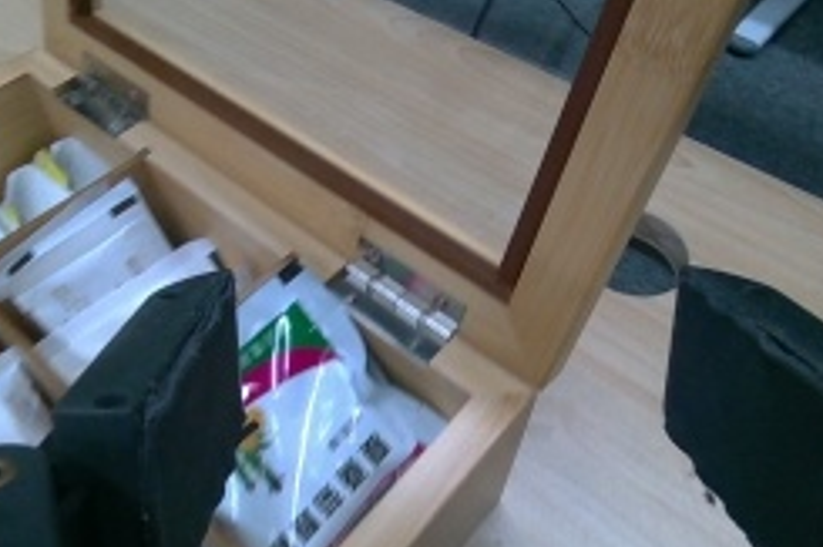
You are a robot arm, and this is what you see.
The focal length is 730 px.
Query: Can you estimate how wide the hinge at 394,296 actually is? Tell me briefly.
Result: Around 0.7 inches across.
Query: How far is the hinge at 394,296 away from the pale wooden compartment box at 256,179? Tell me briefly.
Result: 2.4 inches or so.
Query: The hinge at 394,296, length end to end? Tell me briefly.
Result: Roughly 1.5 inches.
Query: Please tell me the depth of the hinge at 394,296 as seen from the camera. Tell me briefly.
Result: Maybe 8.1 inches.
